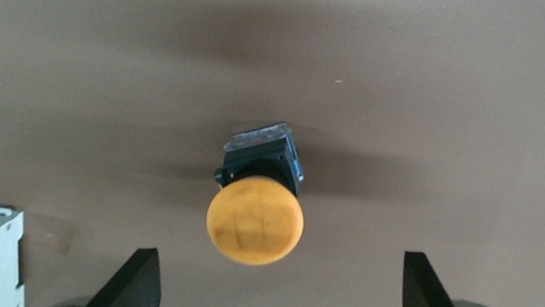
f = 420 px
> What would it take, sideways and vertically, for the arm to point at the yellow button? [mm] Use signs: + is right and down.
[-11, -18]
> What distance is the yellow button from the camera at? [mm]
165
